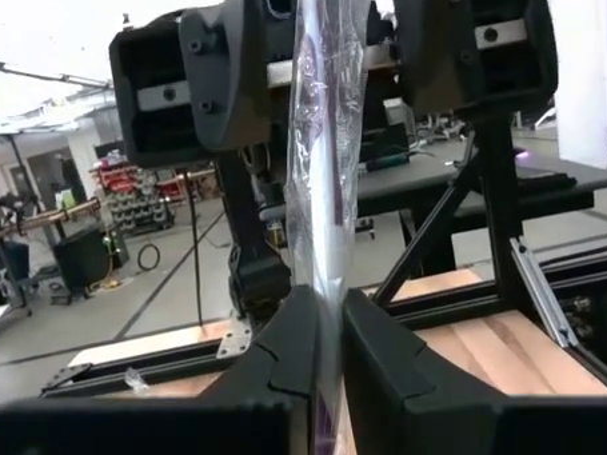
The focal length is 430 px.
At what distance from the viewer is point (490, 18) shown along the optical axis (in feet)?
0.629

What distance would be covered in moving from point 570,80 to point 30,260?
17.108ft

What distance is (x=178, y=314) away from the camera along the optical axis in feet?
10.279

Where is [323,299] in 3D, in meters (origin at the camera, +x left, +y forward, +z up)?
(-0.004, 0.098, -0.016)

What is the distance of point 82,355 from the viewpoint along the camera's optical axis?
77.3 cm

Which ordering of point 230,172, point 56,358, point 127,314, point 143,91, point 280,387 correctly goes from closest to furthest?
1. point 280,387
2. point 143,91
3. point 230,172
4. point 56,358
5. point 127,314

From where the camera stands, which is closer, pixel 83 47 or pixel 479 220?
pixel 479 220

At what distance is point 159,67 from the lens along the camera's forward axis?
0.195 meters

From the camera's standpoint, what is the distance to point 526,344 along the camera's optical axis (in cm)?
53.7

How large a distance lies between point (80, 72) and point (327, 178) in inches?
213.67

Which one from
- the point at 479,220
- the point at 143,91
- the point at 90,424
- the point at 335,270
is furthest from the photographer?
the point at 479,220

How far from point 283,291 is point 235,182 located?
0.561ft

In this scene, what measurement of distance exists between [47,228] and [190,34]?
4.860 meters

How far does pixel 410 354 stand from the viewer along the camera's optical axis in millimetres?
72

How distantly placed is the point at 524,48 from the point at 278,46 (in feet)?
0.352

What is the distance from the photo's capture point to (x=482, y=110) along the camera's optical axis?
0.187 metres

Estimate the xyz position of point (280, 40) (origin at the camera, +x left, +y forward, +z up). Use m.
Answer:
(0.011, 0.198, 0.085)

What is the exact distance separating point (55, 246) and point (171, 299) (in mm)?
1445

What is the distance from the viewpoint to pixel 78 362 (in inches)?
29.37

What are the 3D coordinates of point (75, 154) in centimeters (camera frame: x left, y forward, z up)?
(260.0, 480.6, 83.6)

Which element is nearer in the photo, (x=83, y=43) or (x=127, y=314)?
(x=127, y=314)

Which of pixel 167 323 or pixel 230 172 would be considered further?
pixel 167 323

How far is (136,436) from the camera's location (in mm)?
35
